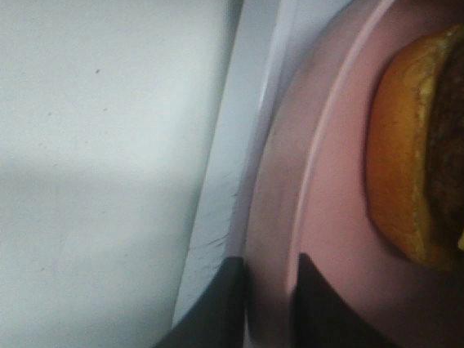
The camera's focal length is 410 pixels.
How much reach is still needed along the approach axis to get level with the burger at pixel (x=425, y=152)? In cm, please.
Answer: roughly 3.5 centimeters
how much to move the arm left or right and up or down so it lines up with the burger at pixel (x=425, y=152)
In cm, please.
Answer: right by 5.8 centimeters, up by 2.9 centimeters
